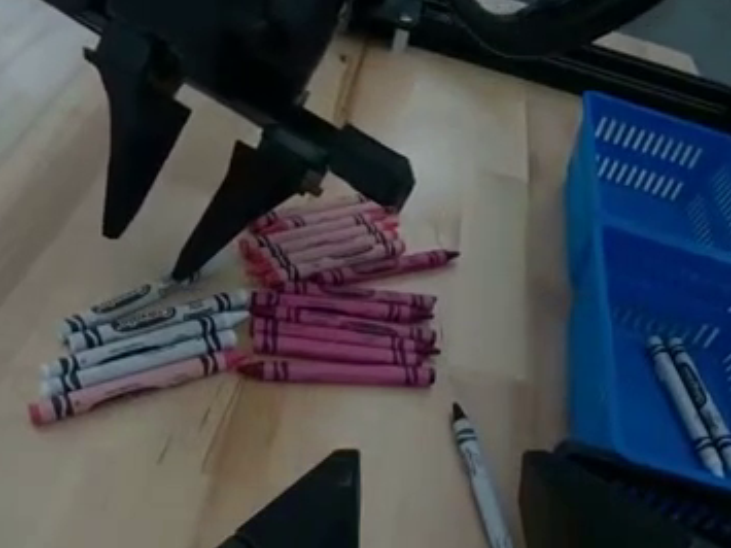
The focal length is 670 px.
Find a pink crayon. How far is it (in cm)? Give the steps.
Location: (58, 406)
Edges: (29, 415), (244, 357)
Size in the image = sqrt((244 - 29)**2 + (415 - 357)**2) = 223 px
Actual size ~ 8.8 cm
Depth = focal length * actual size / size in the image = 670 * 8.8 / 223 = 26.4 cm
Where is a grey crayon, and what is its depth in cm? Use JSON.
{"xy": [466, 435], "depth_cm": 29.5}
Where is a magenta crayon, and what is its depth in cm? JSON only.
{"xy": [295, 371], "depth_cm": 29.7}
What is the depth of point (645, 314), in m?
0.368
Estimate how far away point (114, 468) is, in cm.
25.1
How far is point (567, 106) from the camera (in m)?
0.556
